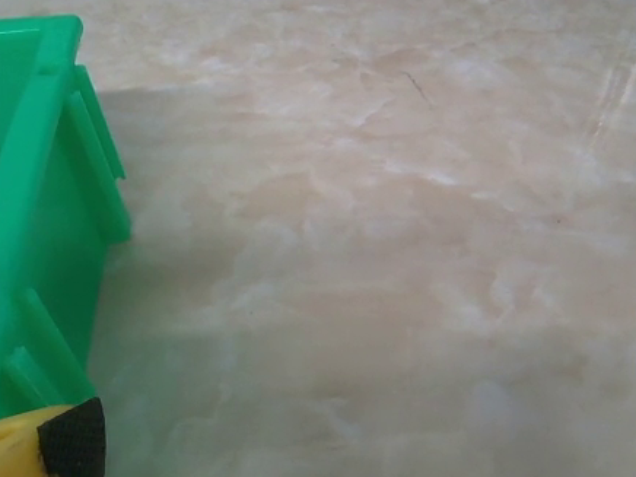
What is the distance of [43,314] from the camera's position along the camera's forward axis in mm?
135

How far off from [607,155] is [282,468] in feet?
0.67

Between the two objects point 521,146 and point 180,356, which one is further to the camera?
point 521,146

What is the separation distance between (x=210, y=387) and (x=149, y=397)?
0.02m

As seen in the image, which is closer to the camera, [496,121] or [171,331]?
[171,331]

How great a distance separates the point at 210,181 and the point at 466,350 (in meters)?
0.13

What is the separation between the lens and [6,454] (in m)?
0.08

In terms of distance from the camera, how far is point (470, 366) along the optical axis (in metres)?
0.19

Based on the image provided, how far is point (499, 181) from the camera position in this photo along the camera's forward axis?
25.3 centimetres

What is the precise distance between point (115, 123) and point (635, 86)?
27.6 cm

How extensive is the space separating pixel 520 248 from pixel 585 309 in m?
0.04

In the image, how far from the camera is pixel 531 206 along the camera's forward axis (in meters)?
0.24

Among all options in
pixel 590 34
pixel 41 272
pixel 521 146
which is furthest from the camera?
pixel 590 34

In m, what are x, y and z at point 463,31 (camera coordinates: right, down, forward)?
(0.089, -0.128, 0.342)

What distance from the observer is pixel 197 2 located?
37.1 cm

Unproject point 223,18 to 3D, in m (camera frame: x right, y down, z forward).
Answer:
(-0.058, -0.136, 0.356)

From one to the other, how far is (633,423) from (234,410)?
0.420ft

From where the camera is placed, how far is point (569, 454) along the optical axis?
17.1 centimetres

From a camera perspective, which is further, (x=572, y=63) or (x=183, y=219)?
(x=572, y=63)

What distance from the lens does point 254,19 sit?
1.164 ft

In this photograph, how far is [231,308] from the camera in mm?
214

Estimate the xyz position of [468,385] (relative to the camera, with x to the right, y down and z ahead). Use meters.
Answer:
(0.050, 0.049, 0.189)

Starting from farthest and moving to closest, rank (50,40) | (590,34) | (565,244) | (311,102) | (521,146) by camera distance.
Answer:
(590,34), (311,102), (521,146), (565,244), (50,40)
